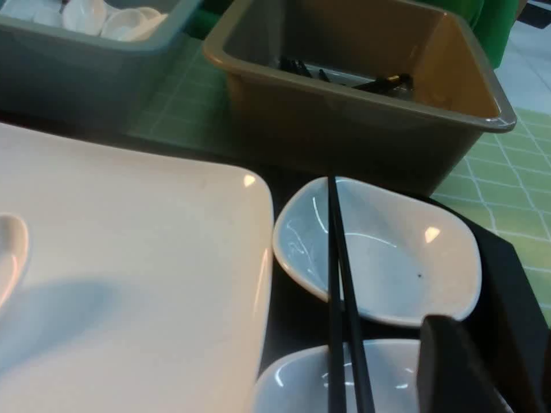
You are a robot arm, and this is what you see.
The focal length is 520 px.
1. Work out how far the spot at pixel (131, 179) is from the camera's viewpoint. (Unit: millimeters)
378 mm
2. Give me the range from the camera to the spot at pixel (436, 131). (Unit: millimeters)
359 mm
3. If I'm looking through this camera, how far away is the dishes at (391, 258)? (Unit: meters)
0.344 m
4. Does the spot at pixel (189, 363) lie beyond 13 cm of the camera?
yes
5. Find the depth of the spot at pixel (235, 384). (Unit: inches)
10.0 in
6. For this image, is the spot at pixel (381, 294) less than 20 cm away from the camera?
no
